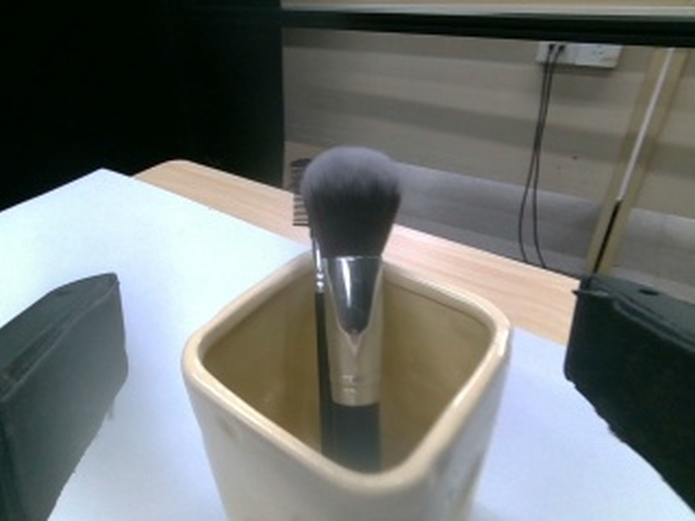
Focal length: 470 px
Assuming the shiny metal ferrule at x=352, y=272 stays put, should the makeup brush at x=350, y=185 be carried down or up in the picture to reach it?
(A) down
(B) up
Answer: A
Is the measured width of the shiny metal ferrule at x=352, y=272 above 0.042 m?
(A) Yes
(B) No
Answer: B
